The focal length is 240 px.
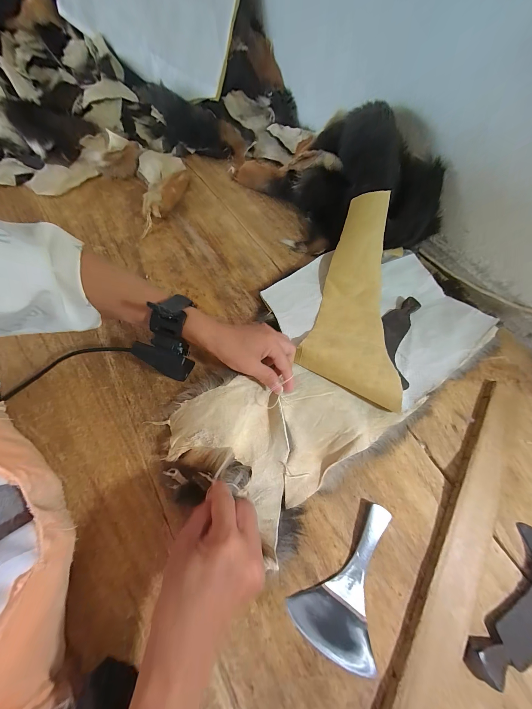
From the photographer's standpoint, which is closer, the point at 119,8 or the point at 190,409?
the point at 190,409

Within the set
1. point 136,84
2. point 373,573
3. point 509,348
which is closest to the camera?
point 373,573

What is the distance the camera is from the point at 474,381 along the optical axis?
14.11 inches

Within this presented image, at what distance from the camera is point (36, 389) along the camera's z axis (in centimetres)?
30.3

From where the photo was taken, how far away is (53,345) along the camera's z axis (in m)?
0.33

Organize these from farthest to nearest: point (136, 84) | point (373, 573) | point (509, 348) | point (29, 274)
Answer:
point (136, 84) > point (509, 348) > point (373, 573) > point (29, 274)

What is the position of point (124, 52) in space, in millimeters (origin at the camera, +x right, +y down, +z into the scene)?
(-356, -762, 597)

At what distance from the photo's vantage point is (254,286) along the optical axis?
402 mm

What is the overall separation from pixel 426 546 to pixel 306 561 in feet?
0.45

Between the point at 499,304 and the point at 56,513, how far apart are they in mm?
651

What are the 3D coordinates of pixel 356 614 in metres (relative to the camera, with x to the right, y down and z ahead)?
(0.091, 0.260, 0.237)

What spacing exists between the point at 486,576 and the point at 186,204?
0.72 metres

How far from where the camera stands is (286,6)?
1.633 ft

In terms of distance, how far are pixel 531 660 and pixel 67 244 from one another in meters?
0.62

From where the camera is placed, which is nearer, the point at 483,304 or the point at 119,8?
the point at 483,304

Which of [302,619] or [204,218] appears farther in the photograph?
[204,218]

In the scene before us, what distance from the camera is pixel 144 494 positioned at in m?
0.27

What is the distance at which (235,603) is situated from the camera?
15.9cm

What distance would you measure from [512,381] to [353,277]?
289mm

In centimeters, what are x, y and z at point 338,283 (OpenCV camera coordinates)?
(12.0, -11.7, 39.1)

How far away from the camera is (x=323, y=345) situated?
327 mm

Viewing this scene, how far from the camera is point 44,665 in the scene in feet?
0.57

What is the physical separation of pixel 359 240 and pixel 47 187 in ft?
1.88
